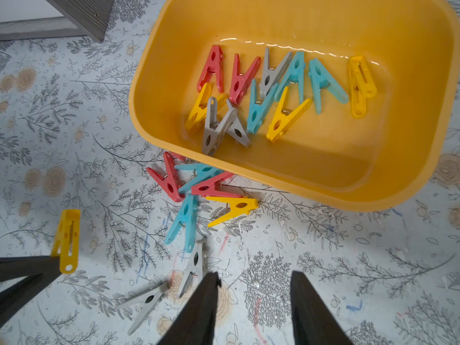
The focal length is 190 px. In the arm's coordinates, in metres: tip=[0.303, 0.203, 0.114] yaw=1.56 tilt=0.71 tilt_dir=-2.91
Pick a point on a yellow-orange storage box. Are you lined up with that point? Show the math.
Yellow-orange storage box: pixel (310, 191)
Going straight down, the gripper lands at: (275, 251)
Offset right in the image ≈ 0.032 m
Offset up in the image ≈ 0.046 m
Image right, in the arm's axes = (cos(yaw), sin(yaw)) = (cos(1.56), sin(1.56)) = (0.011, 1.000)
Image up, in the arm's axes = (-sin(yaw), cos(yaw)) = (-1.000, 0.011)
Move = offset right * image right + offset up * image up = 0.032 * (0.011, 1.000) + 0.046 * (-1.000, 0.011) = (-0.046, 0.033) m
New position = tip + move = (0.303, 0.203) + (-0.046, 0.033) = (0.257, 0.236) m
Length of the move = sqrt((-0.046)^2 + 0.033^2) = 0.057 m
Lined up (within 0.02 m)? 0.057 >= 0.02, so no
